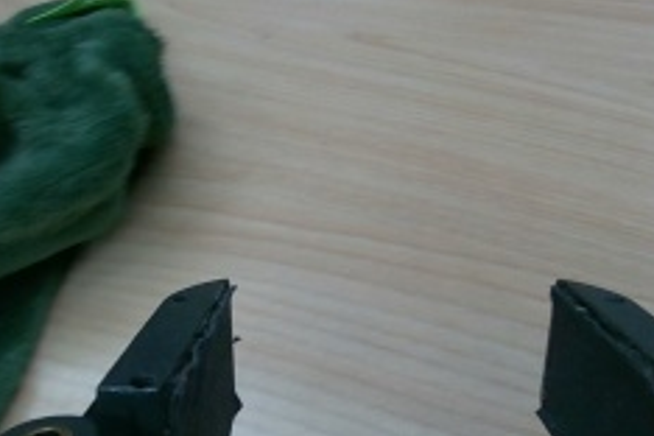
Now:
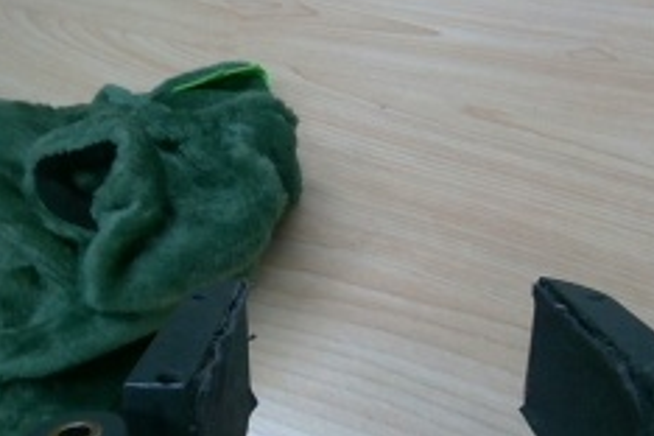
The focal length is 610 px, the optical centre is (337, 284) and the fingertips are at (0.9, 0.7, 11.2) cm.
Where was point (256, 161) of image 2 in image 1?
[107, 75]
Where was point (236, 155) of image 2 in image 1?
[84, 70]
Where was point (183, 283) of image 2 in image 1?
[27, 212]
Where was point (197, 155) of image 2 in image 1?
[45, 78]
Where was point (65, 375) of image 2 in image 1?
out of view
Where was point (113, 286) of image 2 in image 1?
out of view
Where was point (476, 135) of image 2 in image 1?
[363, 60]
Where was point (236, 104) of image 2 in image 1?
[87, 22]
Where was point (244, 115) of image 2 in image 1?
[97, 33]
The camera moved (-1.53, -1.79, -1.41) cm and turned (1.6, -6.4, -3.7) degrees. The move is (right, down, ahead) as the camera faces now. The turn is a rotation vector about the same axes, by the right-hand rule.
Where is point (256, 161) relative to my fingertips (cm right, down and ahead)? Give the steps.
Match in image 1: (107, 75)
Lens distortion: small
Without the rotation = (107, 75) rotated by (-1.6, 6.4, 3.7) degrees = (196, 89)
Shift in y = 89 - 161 = -72 px
Pixels from centre = 89 - 284 = -195 px
Depth = (focal length · move down - pixels from centre · move ahead) / shift = (610 · (-1.79) - (-195) · (-1.41)) / (-72) = (-1091.9 - 274.95) / (-72) = -1366.85 / (-72) = 19.0 cm
Right of the camera = (x - centre x) · depth / focal length = (256 - 337) · 19.0 / 610 = -2.5 cm
Down from the camera = (y - centre y) · depth / focal length = (161 - 284) · 19.0 / 610 = -3.8 cm
Offset = (right, down, depth) - fingertips = (-2.5, -3.8, 19.0) - (0.9, 0.7, 11.2) = (-3.4, -4.5, 7.8) cm
Would closing now pinch that exact spot? no
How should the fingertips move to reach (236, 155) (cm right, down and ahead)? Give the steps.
Match in image 1: (84, 70)
Lens distortion: small
Without the rotation = (84, 70) rotated by (-1.6, 6.4, 3.7) degrees = (175, 84)
Shift in y = 84 - 155 = -71 px
Pixels from centre = 84 - 284 = -200 px
Depth = (focal length · move down - pixels from centre · move ahead) / shift = (610 · (-1.79) - (-200) · (-1.41)) / (-71) = (-1091.9 - 282) / (-71) = -1373.9 / (-71) = 19.4 cm
Right of the camera = (x - centre x) · depth / focal length = (236 - 337) · 19.4 / 610 = -3.2 cm
Down from the camera = (y - centre y) · depth / focal length = (155 - 284) · 19.4 / 610 = -4.1 cm
Offset = (right, down, depth) - fingertips = (-3.2, -4.1, 19.4) - (0.9, 0.7, 11.2) = (-4.1, -4.8, 8.2) cm
Would closing now pinch that exact spot? no
